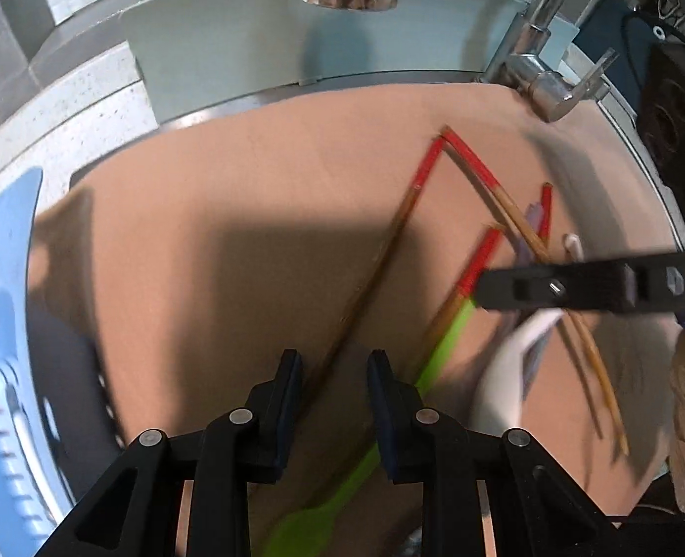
> What is the true 3D distance from the green spoon at pixel (364, 469) to the tan mat at pixel (224, 189), in cm?
about 15.1 centimetres
> How far off is the spot at (482, 252) from whoever took this picture, in cm?
about 14.3 centimetres
> Which has the lower depth value, the green spoon at pixel (364, 469) or the tan mat at pixel (224, 189)?
the green spoon
